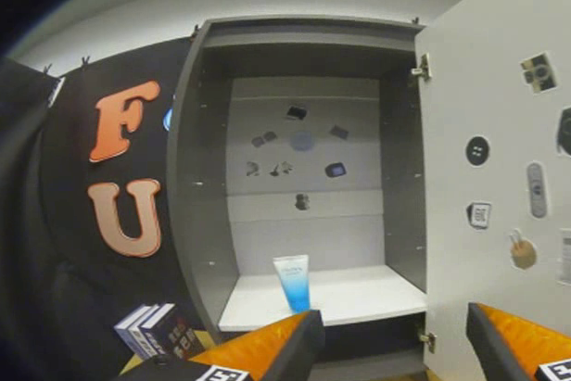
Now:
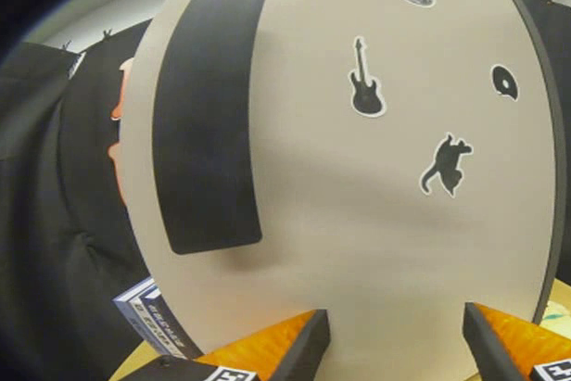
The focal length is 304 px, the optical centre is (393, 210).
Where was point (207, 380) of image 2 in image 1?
on the gripper
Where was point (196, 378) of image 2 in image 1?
on the gripper
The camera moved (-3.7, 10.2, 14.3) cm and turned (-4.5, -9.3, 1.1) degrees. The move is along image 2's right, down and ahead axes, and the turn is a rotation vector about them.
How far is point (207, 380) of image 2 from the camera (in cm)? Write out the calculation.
In image 1: it moves with the camera, so can't triangulate
Depth: about 6.8 cm
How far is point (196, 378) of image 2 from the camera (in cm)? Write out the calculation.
In image 1: it moves with the camera, so can't triangulate
Depth: about 6.7 cm
